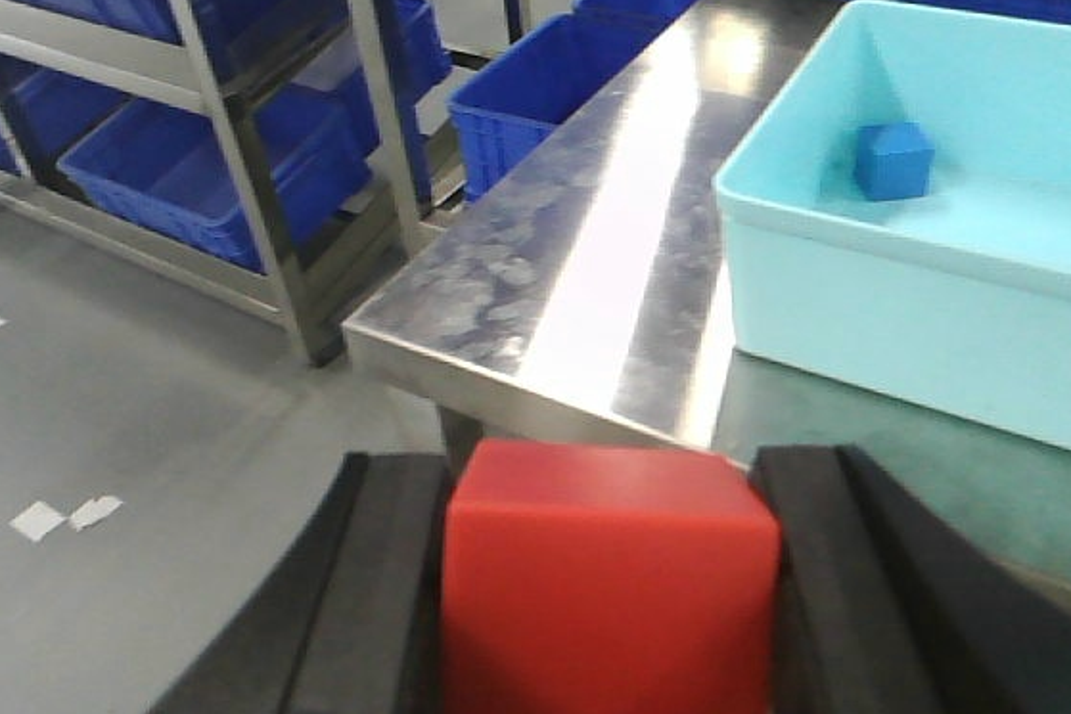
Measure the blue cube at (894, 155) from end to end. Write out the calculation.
Real span ≈ 4.6 cm
Edges: (894, 123), (894, 200)
Apparent span = 200 − 123 = 77 px
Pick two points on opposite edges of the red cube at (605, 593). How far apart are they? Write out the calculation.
Real span ≈ 3.4 cm
Edges: (443, 593), (773, 593)
Apparent span = 773 − 443 = 330 px
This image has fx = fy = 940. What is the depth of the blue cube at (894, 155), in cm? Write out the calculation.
Depth = focal length × real span ÷ apparent span = 940 × 4.6 ÷ 77 = 56.2 cm
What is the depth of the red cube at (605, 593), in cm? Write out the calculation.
Depth = focal length × real span ÷ apparent span = 940 × 3.4 ÷ 330 = 9.7 cm
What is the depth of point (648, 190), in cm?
61.5
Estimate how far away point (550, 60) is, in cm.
140.3
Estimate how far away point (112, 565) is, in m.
1.316
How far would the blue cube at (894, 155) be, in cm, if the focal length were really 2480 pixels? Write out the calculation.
Depth = focal length × real span ÷ apparent span = 2480 × 4.6 ÷ 77 = 148.2 cm
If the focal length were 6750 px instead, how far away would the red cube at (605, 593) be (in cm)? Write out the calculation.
Depth = focal length × real span ÷ apparent span = 6750 × 3.4 ÷ 330 = 69.5 cm
